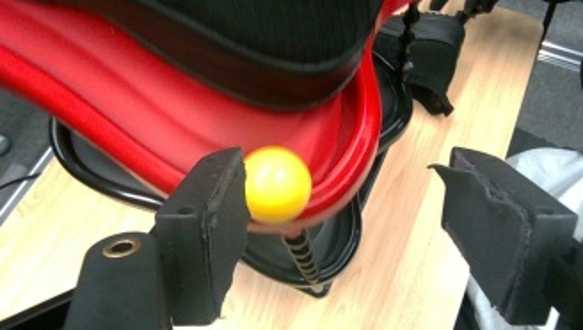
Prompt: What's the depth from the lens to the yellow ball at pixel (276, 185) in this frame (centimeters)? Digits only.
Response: 14.7

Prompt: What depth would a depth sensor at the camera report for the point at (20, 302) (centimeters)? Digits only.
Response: 51.0

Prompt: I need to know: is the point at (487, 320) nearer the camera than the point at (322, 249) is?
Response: no

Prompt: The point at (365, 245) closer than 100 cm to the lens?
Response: yes

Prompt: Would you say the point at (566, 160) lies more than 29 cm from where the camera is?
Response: yes

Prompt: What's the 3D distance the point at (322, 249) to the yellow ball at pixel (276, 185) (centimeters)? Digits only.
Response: 25.2

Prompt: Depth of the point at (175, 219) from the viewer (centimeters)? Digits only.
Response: 7.7

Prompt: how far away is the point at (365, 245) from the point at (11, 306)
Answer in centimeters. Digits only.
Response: 46.0

